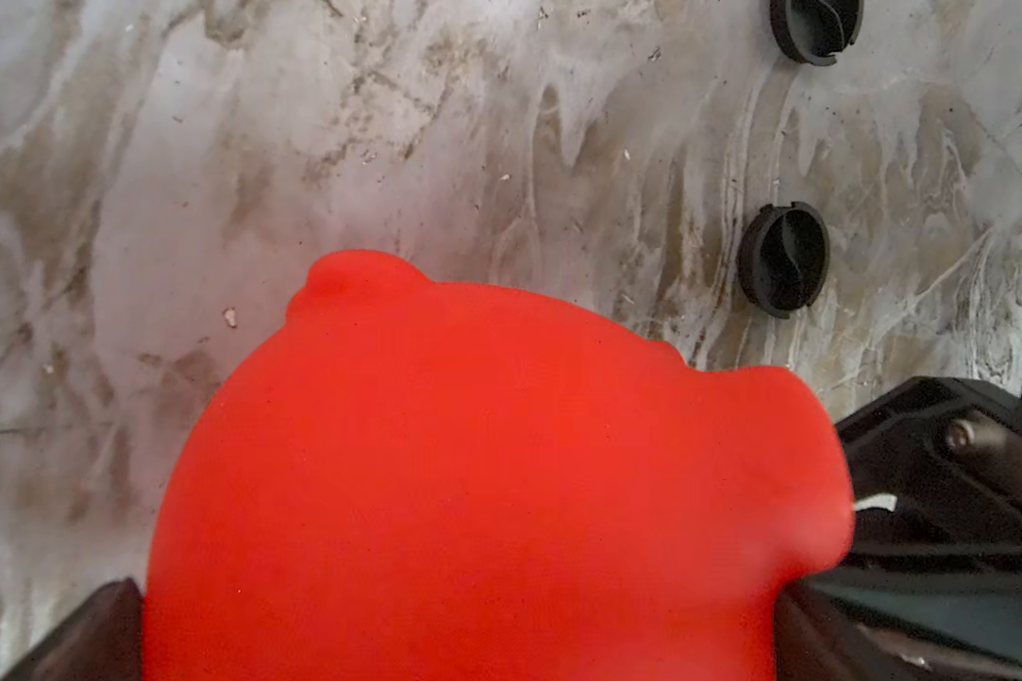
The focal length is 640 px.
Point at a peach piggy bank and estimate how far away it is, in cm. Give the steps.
Pixel: (490, 524)
Opposite edges: (159, 523), (852, 523)
Size in pixels = 852 - 159 = 693 px
Physical size ≈ 9.1 cm
Distance = focal length × physical size / size in pixels = 640 × 9.1 / 693 = 8.4 cm
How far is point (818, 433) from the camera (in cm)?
8.6
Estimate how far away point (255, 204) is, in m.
0.144
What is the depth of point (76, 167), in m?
0.129
